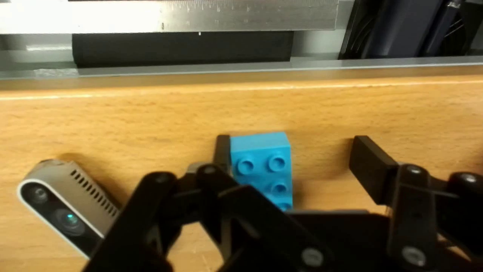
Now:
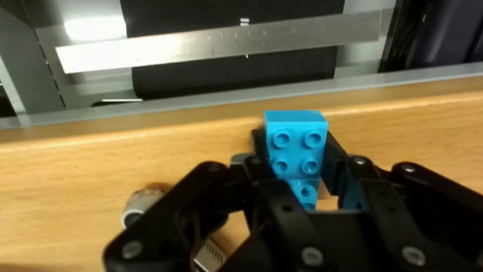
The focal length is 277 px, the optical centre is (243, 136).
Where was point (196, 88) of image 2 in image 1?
[143, 65]
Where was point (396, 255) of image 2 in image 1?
on the gripper
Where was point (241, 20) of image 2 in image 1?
out of view
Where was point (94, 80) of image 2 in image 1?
[30, 47]
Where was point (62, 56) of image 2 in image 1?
out of view
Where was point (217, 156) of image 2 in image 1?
[142, 129]
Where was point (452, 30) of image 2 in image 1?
[405, 25]
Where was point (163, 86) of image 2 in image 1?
[107, 58]
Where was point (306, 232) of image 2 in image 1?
on the gripper
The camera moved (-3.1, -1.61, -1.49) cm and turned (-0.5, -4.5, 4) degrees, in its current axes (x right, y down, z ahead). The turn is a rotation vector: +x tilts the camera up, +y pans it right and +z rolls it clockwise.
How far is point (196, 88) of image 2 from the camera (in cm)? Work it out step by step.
In image 1: (143, 65)
Lens distortion: small
Without the rotation = (143, 65) rotated by (0.5, 4.5, -4) degrees = (162, 70)
Shift in x = 162 - 196 = -34 px
Pixels from centre = 162 - 243 = -81 px
Depth = (focal length * move right - pixels from centre * move ahead) / shift = (277 * (-3.1) - (-81) * (-1.49)) / (-34) = (-858.7 - 120.69) / (-34) = -979.39 / (-34) = 28.8 cm
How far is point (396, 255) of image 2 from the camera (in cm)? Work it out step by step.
In image 1: it moves with the camera, so can't triangulate
Depth by eye ≈ 6.9 cm
